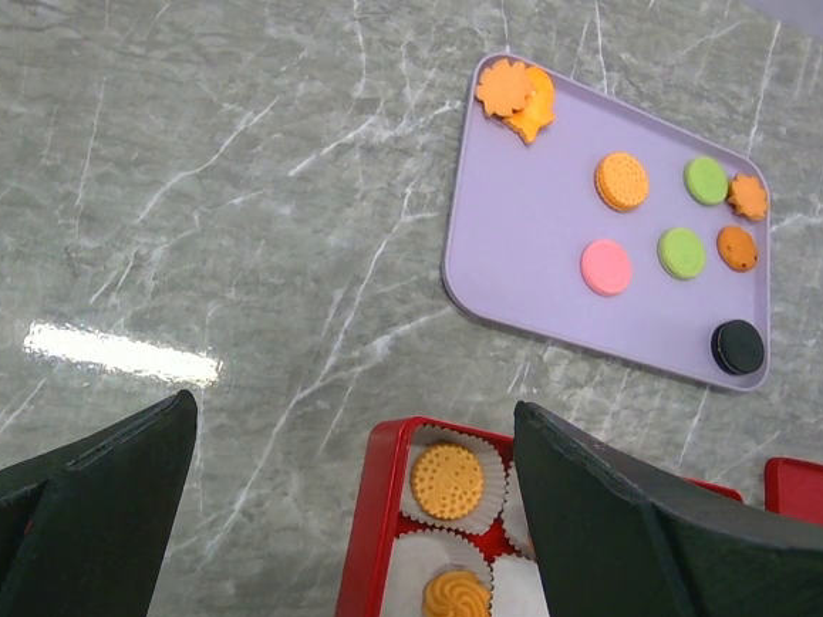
Prompt: In the real world, how wide is the pink disc at <606, 263>? Write numbers in words.
Response: five centimetres

Prompt: Could you tell me how far apart the pink disc at <606, 263> and the lilac tray at <526, 213> really are? Write numbers in words.
Response: eight centimetres

